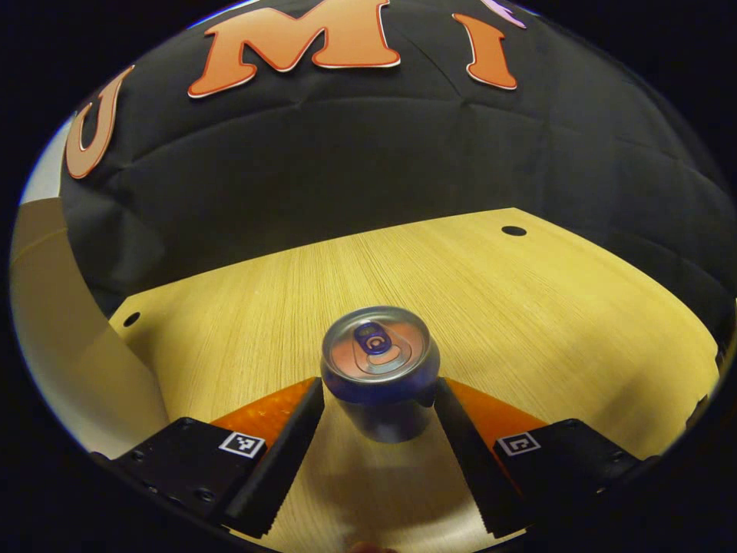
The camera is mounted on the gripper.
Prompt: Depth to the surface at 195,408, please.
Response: 7.5 in

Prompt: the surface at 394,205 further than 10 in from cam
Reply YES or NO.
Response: YES

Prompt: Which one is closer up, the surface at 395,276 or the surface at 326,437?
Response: The surface at 326,437

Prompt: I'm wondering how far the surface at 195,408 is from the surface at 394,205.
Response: 20.2 in

